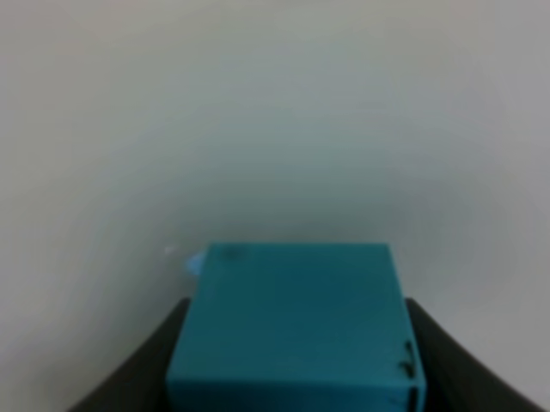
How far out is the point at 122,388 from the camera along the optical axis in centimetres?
8.3

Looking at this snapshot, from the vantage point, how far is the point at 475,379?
8.4 centimetres

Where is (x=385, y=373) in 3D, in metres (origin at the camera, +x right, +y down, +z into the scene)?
(0.019, 0.027, 0.086)

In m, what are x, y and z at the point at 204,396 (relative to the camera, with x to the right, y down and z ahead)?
(-0.011, 0.031, 0.086)

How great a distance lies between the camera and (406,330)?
0.322 feet

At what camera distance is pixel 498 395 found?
3.12 inches

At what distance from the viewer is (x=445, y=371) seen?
0.283 feet

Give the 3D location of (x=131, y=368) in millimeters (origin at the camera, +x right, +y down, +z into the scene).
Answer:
(-24, 27, 89)

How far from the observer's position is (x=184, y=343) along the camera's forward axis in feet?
0.310

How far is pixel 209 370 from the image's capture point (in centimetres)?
8.7

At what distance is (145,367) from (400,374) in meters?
0.043

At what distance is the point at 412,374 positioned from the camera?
0.087m

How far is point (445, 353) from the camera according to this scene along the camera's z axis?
91mm
